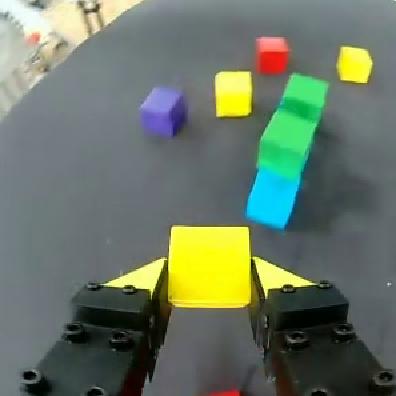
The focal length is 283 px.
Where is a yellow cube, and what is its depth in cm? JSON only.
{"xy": [208, 267], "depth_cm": 10.0}
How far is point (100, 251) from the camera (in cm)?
19.5
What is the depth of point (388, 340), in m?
0.142
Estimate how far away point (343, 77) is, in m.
0.297
